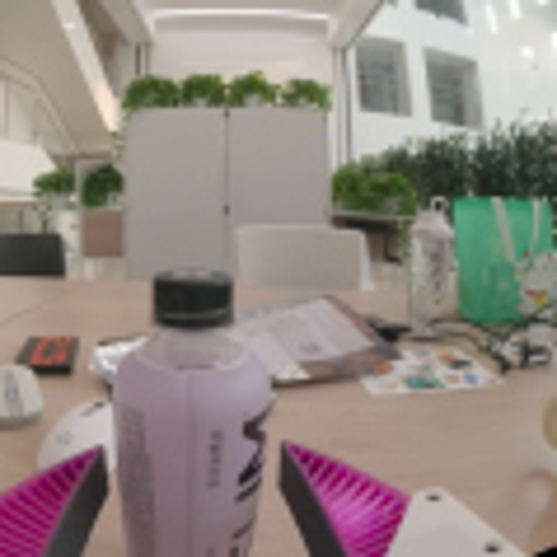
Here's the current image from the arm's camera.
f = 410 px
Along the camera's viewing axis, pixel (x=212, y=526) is 12.1 cm out.
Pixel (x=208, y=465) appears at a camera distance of 11.6 cm.
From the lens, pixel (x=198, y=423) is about 11.3 cm away.
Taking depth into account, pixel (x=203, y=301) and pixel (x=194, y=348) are 1.5 cm apart.
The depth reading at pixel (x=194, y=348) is 12.2 cm.
